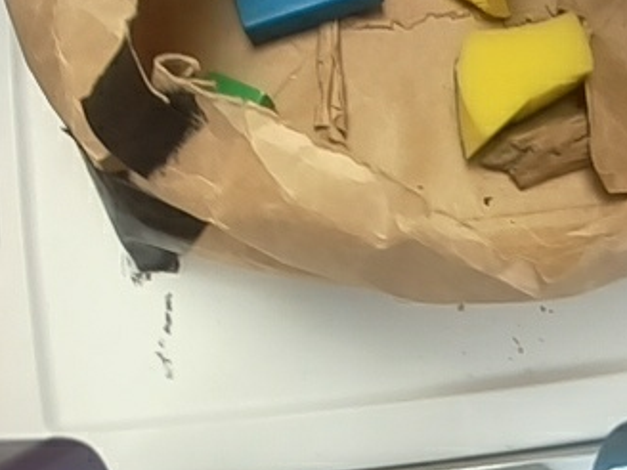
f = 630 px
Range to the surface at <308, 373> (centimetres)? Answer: 26.0 cm
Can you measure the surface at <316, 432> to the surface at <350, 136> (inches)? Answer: 4.9 in
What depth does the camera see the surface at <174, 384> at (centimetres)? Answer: 26.4 cm
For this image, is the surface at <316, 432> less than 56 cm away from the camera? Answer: Yes
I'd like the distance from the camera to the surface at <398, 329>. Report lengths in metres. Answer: 0.259 m
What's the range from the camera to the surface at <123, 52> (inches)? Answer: 5.9 in
